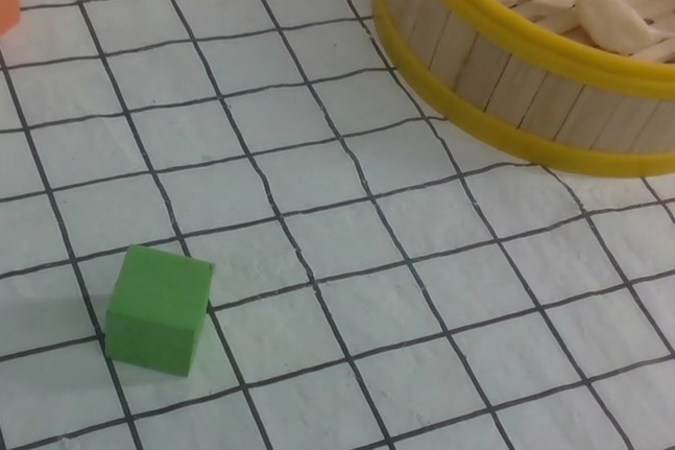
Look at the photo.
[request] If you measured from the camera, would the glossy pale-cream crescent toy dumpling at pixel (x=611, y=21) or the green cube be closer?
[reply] I'd say the green cube.
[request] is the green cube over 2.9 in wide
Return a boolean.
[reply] False
